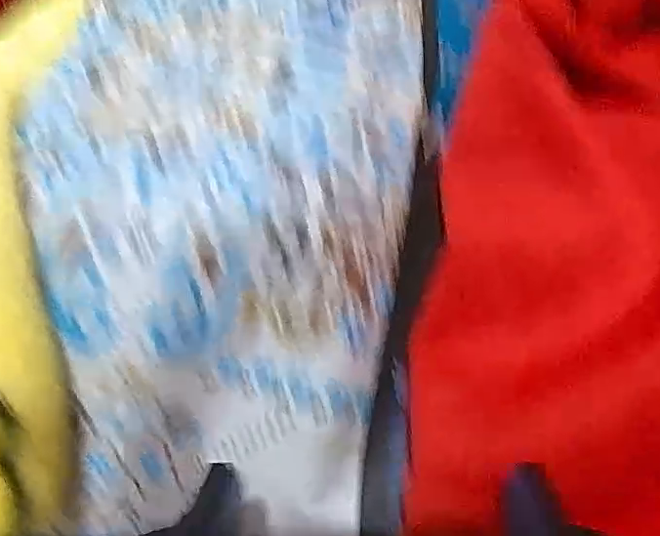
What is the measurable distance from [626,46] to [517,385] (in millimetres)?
135

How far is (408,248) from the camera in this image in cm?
16.3

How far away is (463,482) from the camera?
0.461 ft

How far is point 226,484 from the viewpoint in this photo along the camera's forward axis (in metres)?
0.11

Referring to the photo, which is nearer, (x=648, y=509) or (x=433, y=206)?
(x=648, y=509)

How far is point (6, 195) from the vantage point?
0.14 metres

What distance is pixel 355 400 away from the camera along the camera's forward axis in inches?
5.99

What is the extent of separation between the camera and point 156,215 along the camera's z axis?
0.14m

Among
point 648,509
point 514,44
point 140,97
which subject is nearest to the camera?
point 648,509

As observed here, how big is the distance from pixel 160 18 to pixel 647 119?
16.2 cm

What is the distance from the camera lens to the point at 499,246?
0.16m

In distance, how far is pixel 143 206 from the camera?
0.475 feet

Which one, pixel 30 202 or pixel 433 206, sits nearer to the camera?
pixel 30 202

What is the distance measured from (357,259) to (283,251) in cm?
2.0

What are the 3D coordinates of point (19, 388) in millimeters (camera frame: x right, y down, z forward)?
(-69, 25, 118)

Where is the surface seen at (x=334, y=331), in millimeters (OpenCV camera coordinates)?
(1, 16, 152)

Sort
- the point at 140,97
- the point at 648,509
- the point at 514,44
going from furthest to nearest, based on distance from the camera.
the point at 514,44 > the point at 140,97 > the point at 648,509

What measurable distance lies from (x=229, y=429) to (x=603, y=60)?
6.67 inches

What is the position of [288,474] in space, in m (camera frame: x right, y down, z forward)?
(-0.011, 0.053, 0.149)

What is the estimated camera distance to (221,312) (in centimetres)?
14.5

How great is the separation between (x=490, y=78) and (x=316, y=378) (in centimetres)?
10.8

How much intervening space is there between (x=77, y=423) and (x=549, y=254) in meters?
0.13
